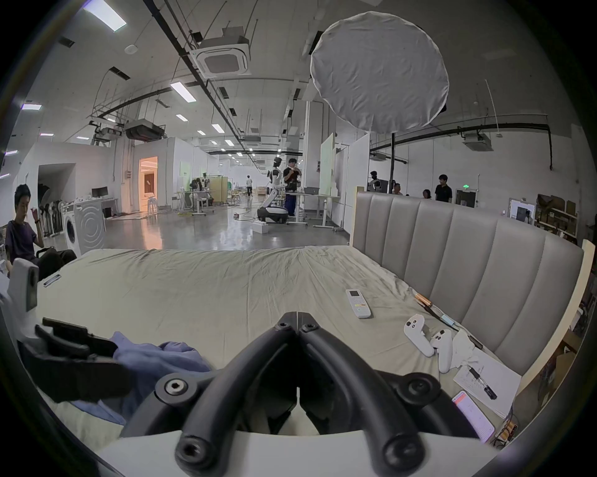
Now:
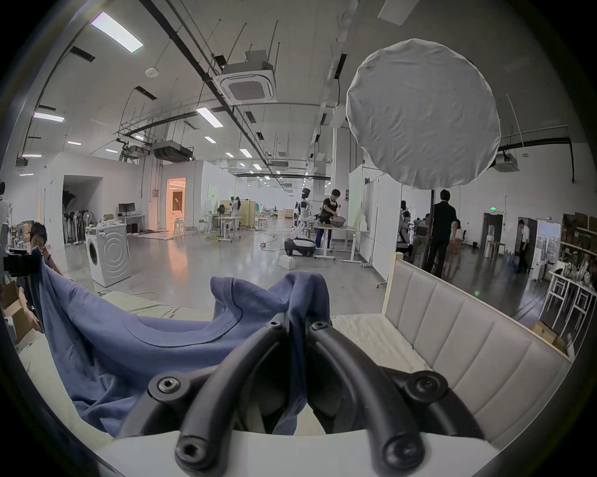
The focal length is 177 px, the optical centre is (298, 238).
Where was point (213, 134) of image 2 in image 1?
[185, 111]
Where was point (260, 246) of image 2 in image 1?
[234, 217]
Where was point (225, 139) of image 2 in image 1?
[197, 117]
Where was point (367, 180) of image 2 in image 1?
[338, 149]
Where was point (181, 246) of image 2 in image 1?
[155, 224]
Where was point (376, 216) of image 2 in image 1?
[346, 182]
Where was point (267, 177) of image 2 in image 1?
[239, 154]
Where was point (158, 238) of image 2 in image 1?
[132, 218]
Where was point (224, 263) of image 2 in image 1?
[199, 234]
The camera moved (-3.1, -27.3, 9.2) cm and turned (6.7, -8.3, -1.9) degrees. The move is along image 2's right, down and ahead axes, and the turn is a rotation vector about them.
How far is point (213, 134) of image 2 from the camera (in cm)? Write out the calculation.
Same point in image 1: (185, 111)
Lens distortion: too large to triangulate
Depth by eye: about 596.8 cm
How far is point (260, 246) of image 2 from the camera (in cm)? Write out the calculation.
Same point in image 1: (234, 217)
Lens distortion: small
With the camera's turn undone = (234, 217) rotated by (-6.7, 8.3, 1.9) degrees = (262, 237)
Parallax in y = 237 - 246 = -9 px, too small to triangulate
Depth by eye: about 477.5 cm
